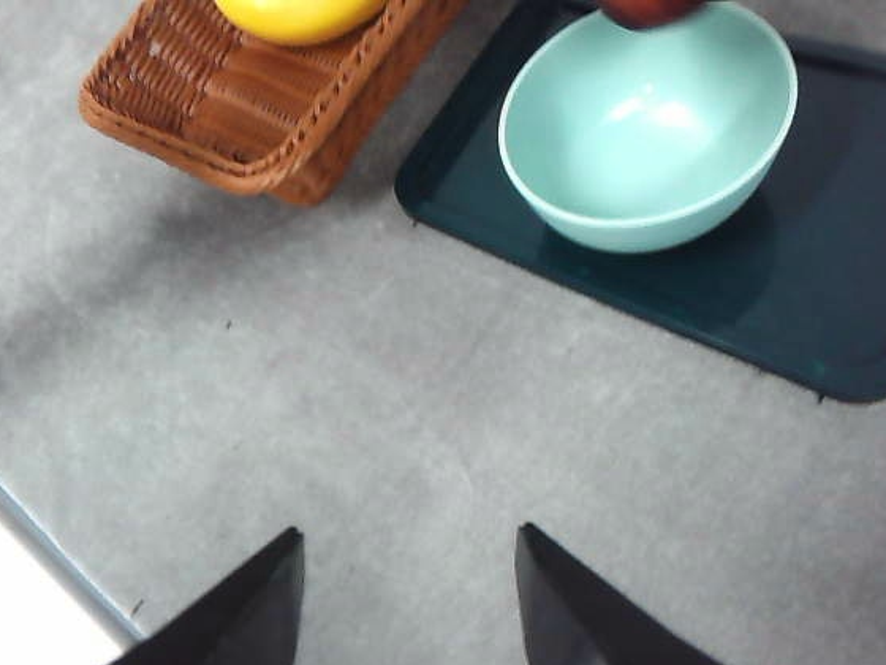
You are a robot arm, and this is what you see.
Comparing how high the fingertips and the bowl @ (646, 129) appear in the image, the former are lower.
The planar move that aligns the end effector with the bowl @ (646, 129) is 4.7 in right and 2.3 in up.
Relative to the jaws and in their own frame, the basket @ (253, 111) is 3.9 in left, 2.6 in up and 15.4 in forward.
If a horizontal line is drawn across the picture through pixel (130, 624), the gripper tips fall above it.
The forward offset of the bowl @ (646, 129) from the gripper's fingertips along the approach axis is 10.8 in.
